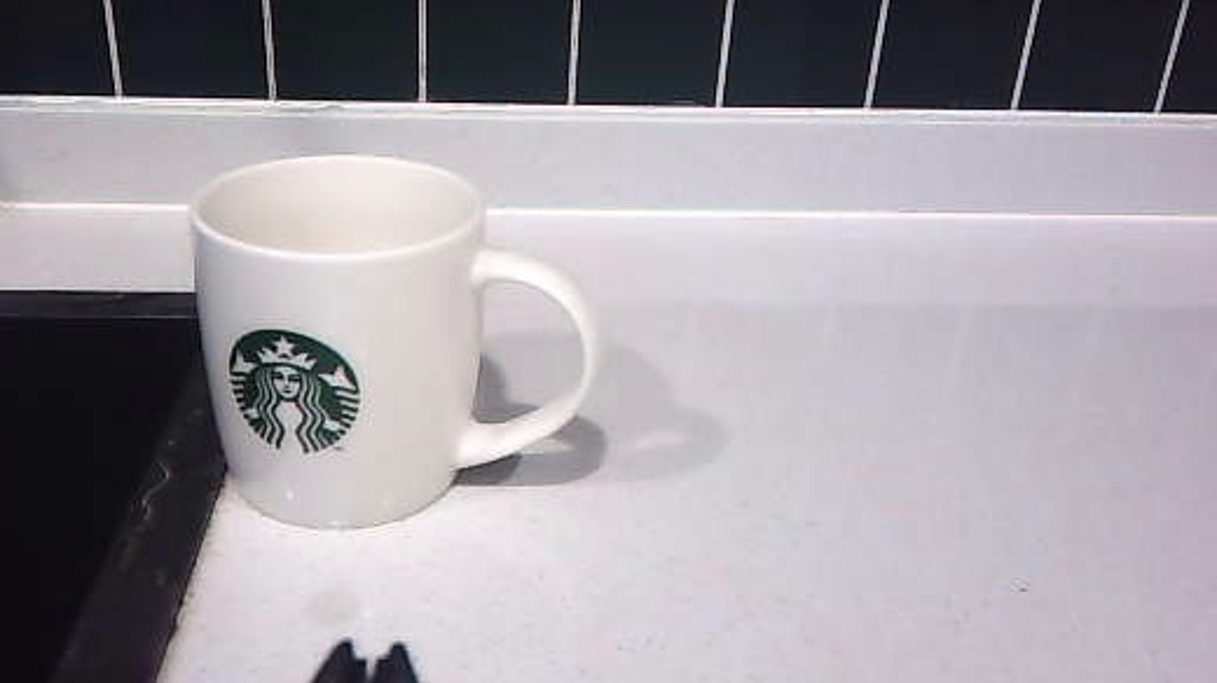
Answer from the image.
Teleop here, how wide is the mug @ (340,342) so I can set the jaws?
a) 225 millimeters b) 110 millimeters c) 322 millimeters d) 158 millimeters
b) 110 millimeters
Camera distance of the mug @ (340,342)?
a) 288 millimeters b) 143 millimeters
a) 288 millimeters
